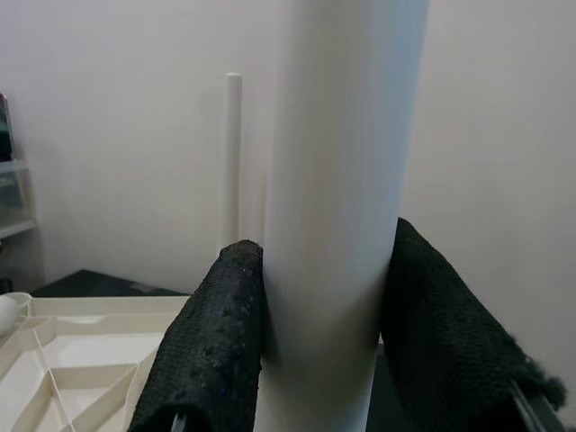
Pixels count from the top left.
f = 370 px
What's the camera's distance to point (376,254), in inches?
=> 2.9 inches from the camera.
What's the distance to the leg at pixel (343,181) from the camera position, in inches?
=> 2.6 inches or so.
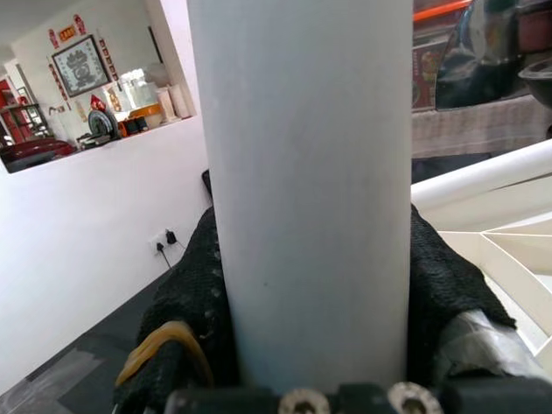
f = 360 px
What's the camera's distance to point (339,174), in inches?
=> 2.2 inches from the camera.
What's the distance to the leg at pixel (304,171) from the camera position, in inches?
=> 2.2 inches or so.
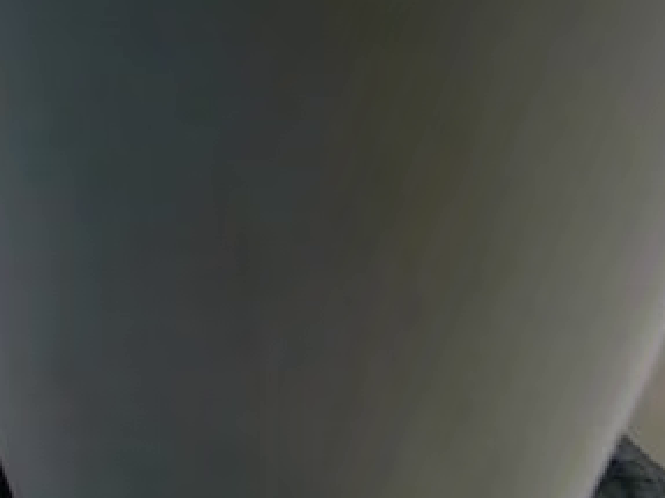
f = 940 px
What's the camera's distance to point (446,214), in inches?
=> 1.8 inches from the camera.
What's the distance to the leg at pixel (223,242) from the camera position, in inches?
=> 1.8 inches or so.
